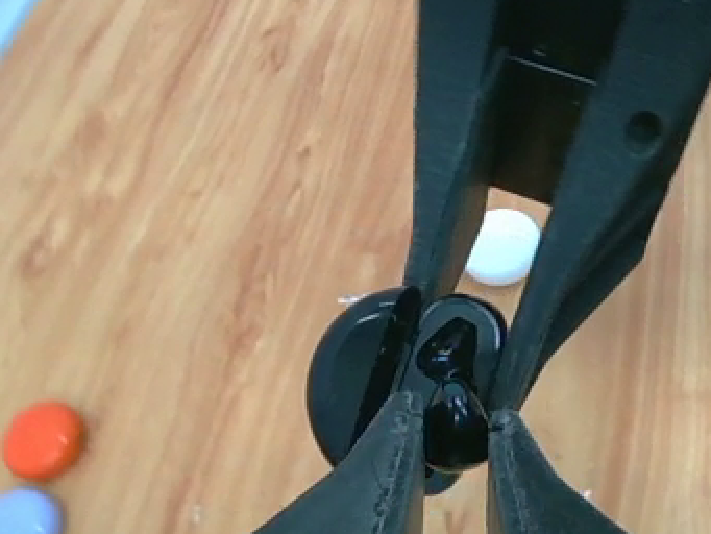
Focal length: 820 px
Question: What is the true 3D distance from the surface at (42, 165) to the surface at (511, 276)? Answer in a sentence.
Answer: The distance separating the surface at (42, 165) and the surface at (511, 276) is roughly 15.9 inches.

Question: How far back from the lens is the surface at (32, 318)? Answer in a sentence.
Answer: The estimated depth of the surface at (32, 318) from the camera is 23.2 inches.

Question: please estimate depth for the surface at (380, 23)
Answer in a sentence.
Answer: The depth of the surface at (380, 23) is 25.3 inches.

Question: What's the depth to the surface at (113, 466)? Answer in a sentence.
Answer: In this image, the depth of the surface at (113, 466) is roughly 19.7 inches.

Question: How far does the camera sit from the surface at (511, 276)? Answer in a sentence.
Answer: The surface at (511, 276) has a depth from the camera of 18.5 inches.

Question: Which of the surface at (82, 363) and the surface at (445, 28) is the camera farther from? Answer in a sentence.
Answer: Comparing the surface at (445, 28) and the surface at (82, 363), the more distant object is the surface at (82, 363).

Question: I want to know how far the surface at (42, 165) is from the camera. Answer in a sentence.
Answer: By my estimate, the surface at (42, 165) is 26.7 inches from the camera.

